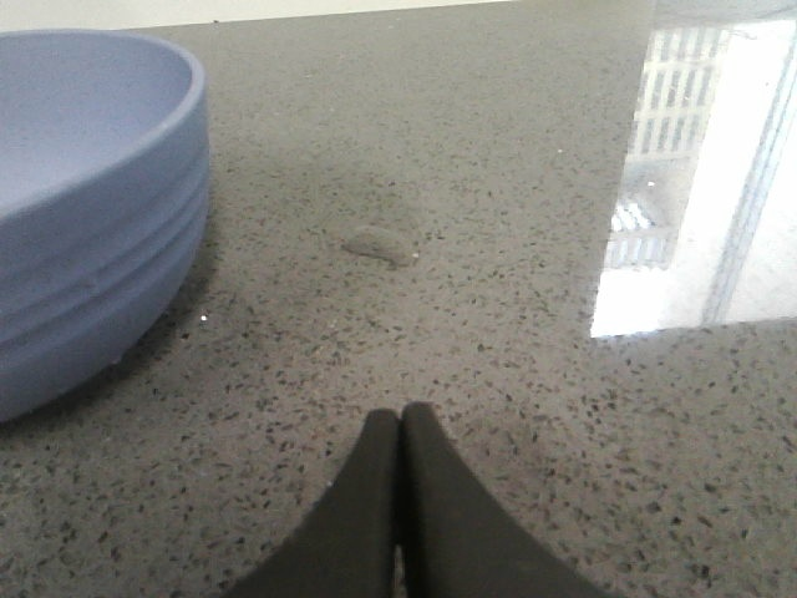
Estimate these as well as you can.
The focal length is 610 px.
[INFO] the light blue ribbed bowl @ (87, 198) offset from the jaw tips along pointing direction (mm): 20
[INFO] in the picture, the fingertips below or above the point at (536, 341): below
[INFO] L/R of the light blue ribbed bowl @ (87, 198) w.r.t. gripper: left
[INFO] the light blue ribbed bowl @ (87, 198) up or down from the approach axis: up
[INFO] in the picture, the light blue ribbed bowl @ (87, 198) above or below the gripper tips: above
